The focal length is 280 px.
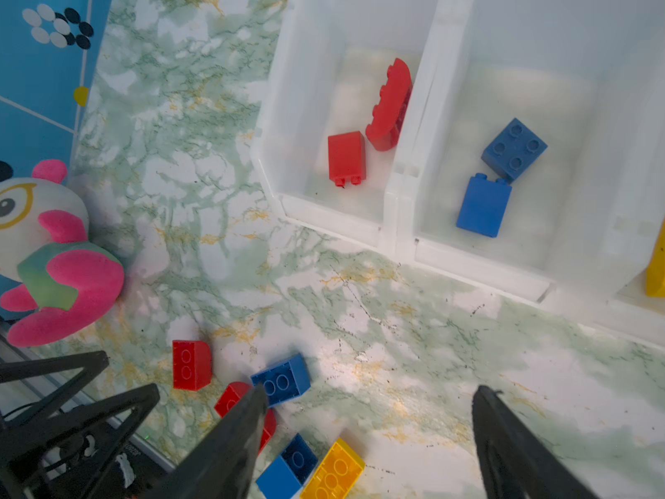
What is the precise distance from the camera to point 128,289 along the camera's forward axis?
39.2 centimetres

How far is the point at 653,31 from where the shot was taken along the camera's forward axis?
12.5 cm

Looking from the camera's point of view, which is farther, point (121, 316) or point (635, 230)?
point (121, 316)

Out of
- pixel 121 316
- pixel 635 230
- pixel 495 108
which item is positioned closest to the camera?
pixel 635 230

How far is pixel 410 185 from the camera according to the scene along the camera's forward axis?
0.560ft

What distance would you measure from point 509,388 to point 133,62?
551mm

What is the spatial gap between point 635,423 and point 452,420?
0.128m

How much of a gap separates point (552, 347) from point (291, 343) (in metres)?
0.232

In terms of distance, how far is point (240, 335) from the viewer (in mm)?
322

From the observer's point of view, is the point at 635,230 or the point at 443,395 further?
the point at 443,395

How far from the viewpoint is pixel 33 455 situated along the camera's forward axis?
0.166 metres

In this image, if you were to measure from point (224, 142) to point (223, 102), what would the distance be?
1.74 inches

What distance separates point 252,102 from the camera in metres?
0.318

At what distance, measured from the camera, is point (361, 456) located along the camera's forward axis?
0.867 feet

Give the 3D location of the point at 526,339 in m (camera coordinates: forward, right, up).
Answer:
(0.209, 0.156, -0.068)

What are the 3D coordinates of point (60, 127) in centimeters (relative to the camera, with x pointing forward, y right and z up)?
(48.1, -41.3, 17.7)

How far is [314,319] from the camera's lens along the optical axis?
285mm

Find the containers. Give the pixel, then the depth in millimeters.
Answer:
(403,242), 204 millimeters
